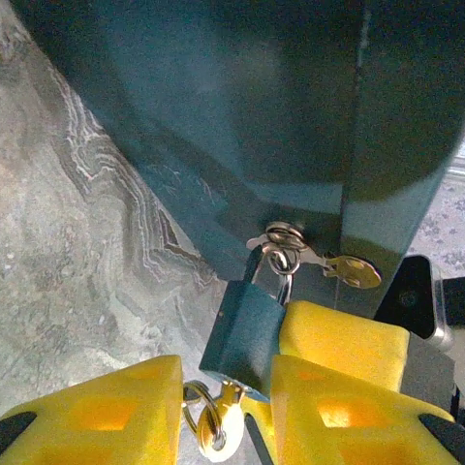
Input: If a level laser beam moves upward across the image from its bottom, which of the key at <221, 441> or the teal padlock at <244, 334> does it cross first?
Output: the key
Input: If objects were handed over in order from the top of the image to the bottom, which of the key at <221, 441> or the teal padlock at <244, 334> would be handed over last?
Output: the key
